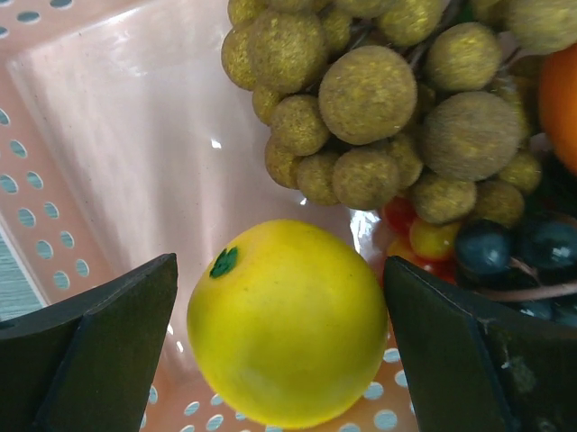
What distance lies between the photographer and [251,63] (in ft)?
0.385

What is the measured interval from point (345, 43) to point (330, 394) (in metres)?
0.115

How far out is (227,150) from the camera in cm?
17.2

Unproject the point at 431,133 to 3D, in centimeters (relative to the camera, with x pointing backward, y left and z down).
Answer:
(-11.5, -4.8, -2.8)

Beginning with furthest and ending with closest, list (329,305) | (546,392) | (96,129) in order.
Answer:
(96,129), (329,305), (546,392)

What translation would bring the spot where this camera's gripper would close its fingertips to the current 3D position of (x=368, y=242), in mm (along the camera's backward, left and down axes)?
(-33, -46, -6)

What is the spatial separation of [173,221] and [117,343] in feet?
0.294

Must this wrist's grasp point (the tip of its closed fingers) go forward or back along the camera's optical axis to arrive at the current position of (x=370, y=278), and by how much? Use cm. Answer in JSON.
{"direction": "back", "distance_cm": 2.2}

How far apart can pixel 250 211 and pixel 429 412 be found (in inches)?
4.51

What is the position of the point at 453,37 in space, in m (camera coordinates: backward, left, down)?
(-0.110, -0.053, -0.057)

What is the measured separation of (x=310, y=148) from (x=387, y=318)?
2.70 inches

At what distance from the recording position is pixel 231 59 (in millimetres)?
130

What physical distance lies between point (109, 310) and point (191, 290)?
96mm

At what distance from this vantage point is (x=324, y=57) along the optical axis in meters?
0.114

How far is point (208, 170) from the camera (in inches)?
6.86

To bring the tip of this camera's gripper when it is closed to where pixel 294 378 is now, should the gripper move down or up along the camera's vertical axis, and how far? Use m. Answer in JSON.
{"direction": "down", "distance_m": 0.031}

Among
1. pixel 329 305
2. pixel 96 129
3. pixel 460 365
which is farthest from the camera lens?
pixel 96 129

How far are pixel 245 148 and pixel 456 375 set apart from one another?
0.128m

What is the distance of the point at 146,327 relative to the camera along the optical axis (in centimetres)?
11.7

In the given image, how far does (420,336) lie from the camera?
0.109 m

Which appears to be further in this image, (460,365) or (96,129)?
(96,129)

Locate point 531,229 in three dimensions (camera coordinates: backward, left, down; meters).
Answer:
(-0.114, -0.081, 0.003)

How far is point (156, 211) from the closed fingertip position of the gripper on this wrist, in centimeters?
7.2

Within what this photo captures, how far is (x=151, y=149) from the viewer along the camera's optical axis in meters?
0.172

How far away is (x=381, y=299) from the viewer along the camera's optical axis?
0.129 metres

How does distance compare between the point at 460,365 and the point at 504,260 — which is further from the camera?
the point at 504,260

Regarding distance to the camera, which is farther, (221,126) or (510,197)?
(221,126)
